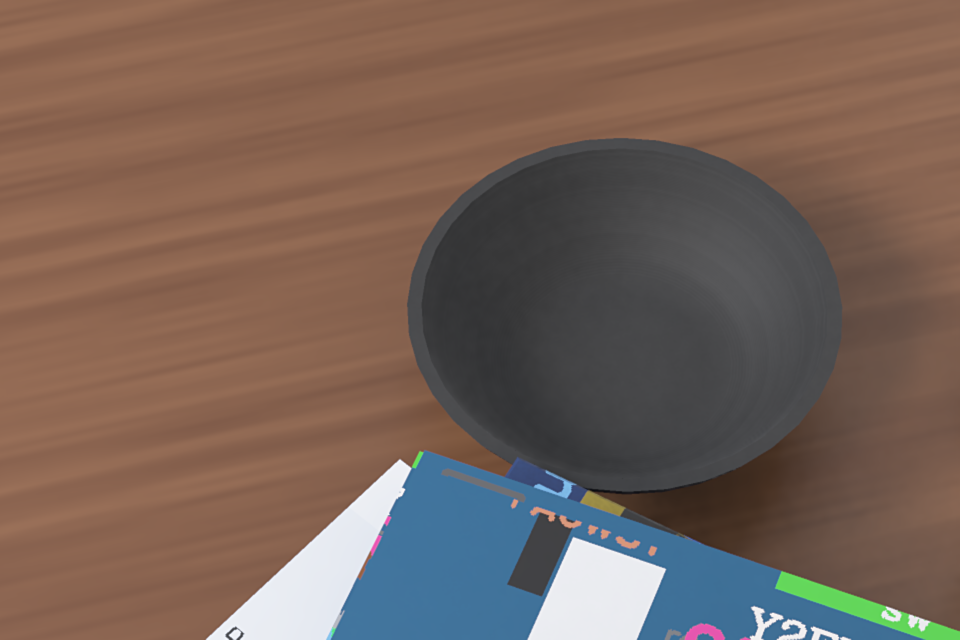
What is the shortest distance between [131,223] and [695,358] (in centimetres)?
13.2

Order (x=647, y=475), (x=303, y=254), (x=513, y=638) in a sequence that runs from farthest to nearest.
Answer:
(x=303, y=254), (x=647, y=475), (x=513, y=638)

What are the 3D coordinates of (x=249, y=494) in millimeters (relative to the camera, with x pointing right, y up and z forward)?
(-48, -36, 502)

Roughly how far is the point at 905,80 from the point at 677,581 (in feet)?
0.619

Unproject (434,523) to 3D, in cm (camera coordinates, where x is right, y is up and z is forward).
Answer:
(-0.8, -3.6, 42.7)

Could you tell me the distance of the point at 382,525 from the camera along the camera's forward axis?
445mm

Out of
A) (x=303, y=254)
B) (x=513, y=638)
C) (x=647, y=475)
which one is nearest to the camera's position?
(x=513, y=638)

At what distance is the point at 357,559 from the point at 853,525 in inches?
4.46

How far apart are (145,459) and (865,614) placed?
0.547 feet

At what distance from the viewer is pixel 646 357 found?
0.515 m

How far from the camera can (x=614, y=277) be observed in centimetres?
52.7

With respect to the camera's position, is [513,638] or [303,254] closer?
[513,638]

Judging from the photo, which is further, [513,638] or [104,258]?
[104,258]

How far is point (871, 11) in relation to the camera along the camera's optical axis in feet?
1.893

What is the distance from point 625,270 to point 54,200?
0.132 m

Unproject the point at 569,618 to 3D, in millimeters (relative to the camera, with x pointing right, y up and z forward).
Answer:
(15, -52, 416)

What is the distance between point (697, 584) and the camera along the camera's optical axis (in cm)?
41.9

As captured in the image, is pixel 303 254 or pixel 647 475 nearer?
pixel 647 475

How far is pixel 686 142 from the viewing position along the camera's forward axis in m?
0.555

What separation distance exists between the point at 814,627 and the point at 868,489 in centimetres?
9.0

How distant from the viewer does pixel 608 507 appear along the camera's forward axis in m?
0.464

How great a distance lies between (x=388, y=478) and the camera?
0.451 metres

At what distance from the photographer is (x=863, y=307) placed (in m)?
0.527
